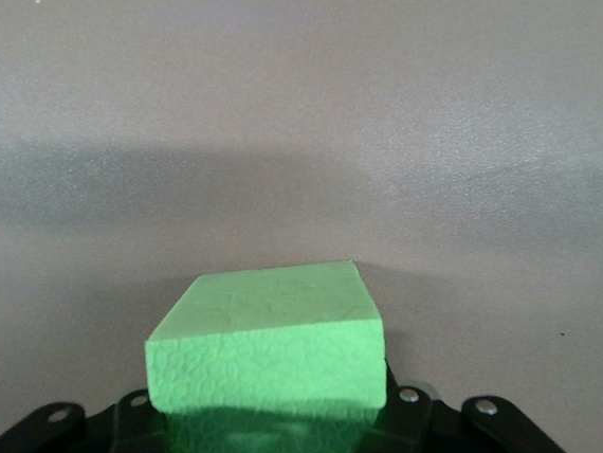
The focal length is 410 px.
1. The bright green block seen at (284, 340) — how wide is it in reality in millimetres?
60
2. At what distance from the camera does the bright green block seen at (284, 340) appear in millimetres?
106
